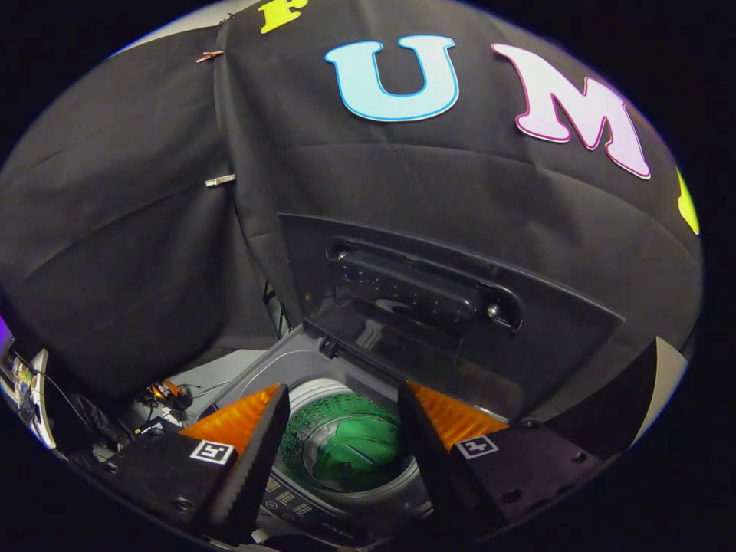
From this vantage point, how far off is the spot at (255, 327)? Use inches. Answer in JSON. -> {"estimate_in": 42.7}
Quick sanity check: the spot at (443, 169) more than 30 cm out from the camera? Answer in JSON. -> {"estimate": true}
